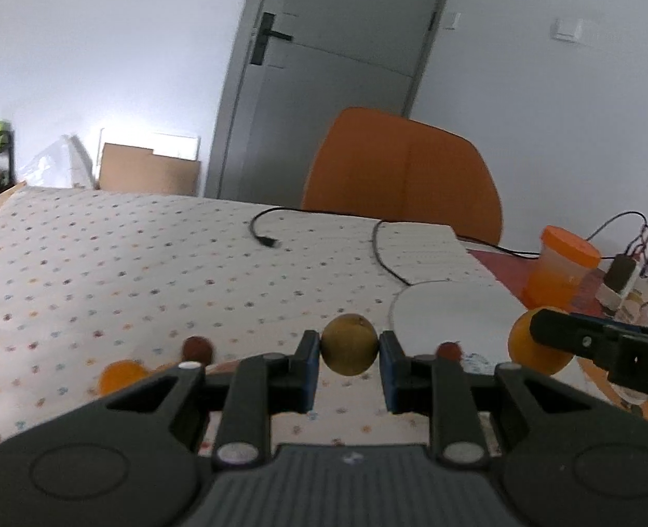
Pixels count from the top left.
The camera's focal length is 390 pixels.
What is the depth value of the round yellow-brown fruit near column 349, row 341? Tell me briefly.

Depth: 146 millimetres.

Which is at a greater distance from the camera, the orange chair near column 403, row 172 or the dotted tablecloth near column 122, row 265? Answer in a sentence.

The orange chair is farther.

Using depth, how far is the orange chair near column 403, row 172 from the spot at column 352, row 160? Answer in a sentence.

My estimate is 143 millimetres.

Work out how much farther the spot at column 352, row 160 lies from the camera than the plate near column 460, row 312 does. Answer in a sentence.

The gap is 349 millimetres.

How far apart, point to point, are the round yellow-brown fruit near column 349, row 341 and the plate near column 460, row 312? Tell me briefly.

approx 285 millimetres

